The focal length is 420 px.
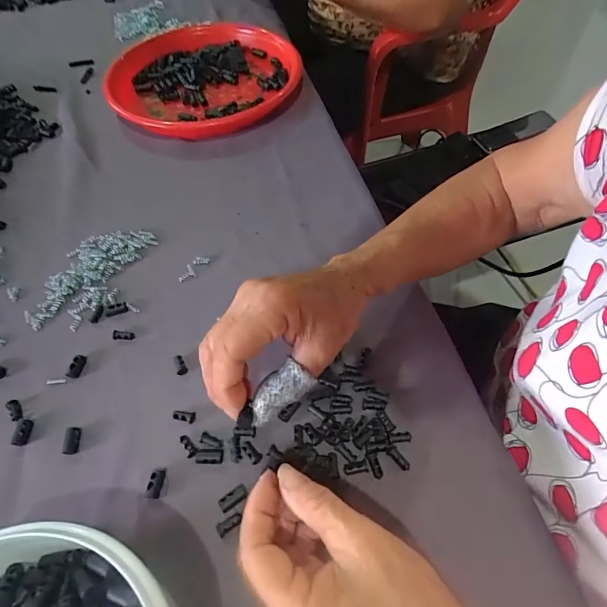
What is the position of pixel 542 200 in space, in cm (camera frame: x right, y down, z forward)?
(17.6, -7.6, 30.8)

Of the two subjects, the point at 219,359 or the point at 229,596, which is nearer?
the point at 219,359

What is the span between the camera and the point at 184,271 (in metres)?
0.396

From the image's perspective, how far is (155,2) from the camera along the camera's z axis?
708mm

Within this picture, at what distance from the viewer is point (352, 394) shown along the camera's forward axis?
1.052 feet

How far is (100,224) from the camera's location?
439 millimetres

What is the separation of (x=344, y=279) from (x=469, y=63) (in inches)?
29.47

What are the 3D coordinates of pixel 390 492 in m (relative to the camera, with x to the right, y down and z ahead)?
(0.059, 0.127, 0.282)

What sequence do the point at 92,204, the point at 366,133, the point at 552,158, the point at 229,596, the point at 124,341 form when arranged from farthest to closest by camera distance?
the point at 366,133
the point at 92,204
the point at 124,341
the point at 552,158
the point at 229,596

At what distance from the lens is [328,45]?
29.87 inches

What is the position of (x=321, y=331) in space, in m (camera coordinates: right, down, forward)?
(0.011, 0.017, 0.251)

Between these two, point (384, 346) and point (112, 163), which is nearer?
point (384, 346)

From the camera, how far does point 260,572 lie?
0.654ft

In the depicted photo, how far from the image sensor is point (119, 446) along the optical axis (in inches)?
12.16

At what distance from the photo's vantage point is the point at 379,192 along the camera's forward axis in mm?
642

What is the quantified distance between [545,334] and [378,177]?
438 millimetres

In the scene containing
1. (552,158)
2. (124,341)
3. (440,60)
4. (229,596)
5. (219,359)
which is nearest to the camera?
(219,359)

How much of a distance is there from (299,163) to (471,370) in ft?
0.962

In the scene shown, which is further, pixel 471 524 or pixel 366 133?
pixel 366 133

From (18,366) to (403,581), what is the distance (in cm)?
32.9

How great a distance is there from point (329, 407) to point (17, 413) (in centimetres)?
24.0

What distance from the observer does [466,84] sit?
84.0 centimetres

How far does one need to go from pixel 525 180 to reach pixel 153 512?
1.140 ft
